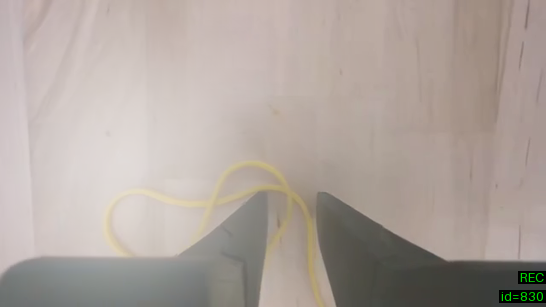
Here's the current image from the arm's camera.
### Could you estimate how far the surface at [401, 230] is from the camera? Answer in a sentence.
It's 0.110 m away.

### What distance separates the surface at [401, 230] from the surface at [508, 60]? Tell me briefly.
Somewhere around 0.077 m.

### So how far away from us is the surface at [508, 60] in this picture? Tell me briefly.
0.105 m, roughly.

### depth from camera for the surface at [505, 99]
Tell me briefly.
Close to 0.106 m.

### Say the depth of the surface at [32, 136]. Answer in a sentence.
I'd estimate 0.104 m.

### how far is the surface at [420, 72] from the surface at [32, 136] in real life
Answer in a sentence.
It comes to 0.149 m.

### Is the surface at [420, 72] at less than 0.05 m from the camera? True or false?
false

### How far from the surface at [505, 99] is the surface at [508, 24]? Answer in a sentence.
My estimate is 0.028 m.

